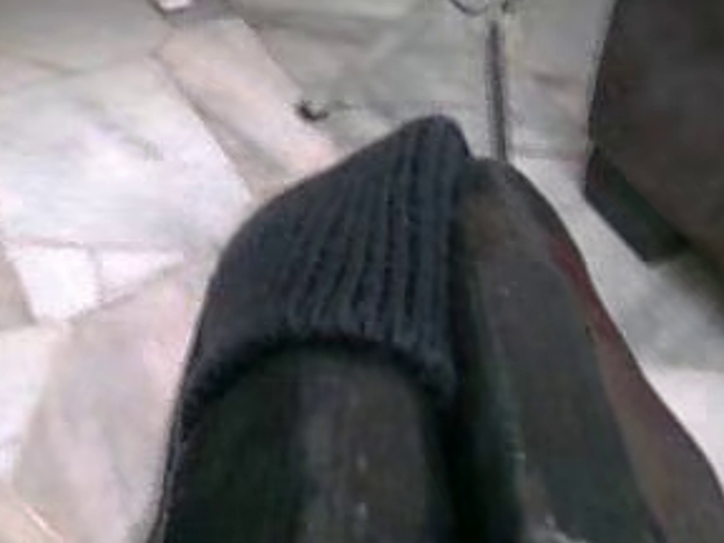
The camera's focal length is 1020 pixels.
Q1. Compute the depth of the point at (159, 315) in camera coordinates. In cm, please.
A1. 96.2 centimeters.

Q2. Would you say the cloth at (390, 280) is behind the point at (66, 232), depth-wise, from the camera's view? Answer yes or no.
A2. No.

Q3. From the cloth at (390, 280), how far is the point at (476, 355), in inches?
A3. 0.3 inches.

